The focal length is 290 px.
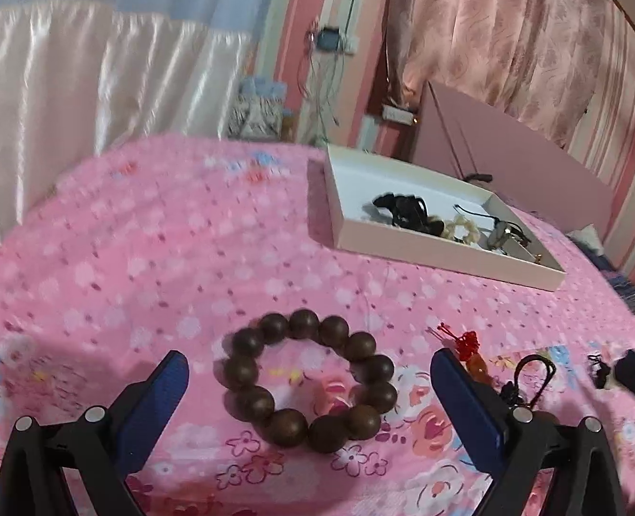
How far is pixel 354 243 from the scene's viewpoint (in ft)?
0.859

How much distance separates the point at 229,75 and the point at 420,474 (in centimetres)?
83.5

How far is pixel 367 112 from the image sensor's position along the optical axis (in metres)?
1.249

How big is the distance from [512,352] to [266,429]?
208mm

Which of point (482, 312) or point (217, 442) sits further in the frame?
point (482, 312)

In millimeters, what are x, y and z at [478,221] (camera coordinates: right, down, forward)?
(260, -61, 426)

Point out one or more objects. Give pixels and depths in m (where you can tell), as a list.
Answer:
- brown wooden bead bracelet (308, 379)
- white tray (342, 205)
- orange bead (468, 348): 0.185 m
- pink floral bedspread (141, 277): 0.182 m
- pink headboard (523, 157): 1.281 m

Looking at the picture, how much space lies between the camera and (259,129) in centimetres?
86.8

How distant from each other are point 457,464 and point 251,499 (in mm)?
112

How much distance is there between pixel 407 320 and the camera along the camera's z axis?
21.2cm

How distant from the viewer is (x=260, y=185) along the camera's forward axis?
0.332 meters

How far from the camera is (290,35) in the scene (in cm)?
101.9

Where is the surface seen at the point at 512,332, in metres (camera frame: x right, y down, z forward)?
(0.183, 0.067, 0.226)

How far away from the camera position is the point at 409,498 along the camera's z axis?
10.5 centimetres

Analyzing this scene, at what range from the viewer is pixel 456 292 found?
0.840 feet

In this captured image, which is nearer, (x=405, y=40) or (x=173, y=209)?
(x=173, y=209)

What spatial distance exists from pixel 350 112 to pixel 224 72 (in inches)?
29.89

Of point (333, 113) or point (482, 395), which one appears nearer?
point (482, 395)
